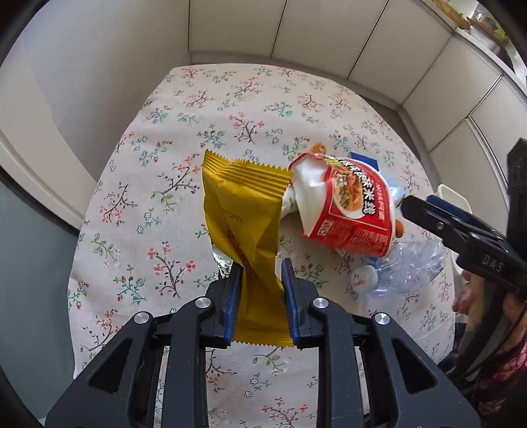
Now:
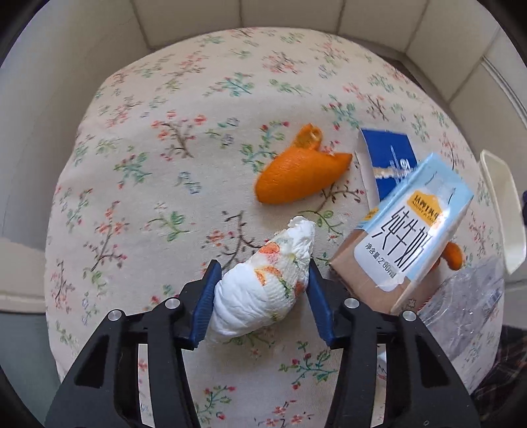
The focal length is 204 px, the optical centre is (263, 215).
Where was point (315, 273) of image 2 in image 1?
on the gripper
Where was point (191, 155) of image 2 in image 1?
[253, 142]
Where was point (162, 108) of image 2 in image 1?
[233, 108]
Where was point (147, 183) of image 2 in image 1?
[223, 149]
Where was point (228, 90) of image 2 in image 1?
[277, 112]
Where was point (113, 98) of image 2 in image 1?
[186, 87]
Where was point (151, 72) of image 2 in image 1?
[219, 80]
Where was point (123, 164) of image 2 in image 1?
[205, 134]
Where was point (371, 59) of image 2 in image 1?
[367, 110]
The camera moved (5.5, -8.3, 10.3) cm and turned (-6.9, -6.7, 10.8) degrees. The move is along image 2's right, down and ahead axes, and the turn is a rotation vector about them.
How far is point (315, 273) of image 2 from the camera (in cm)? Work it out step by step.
In image 1: it moves with the camera, so can't triangulate
Depth by eye ≈ 10.0 cm
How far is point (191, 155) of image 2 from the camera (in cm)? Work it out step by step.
In image 1: (253, 142)
Lens distortion: too large to triangulate
Depth by eye ≈ 15.6 cm
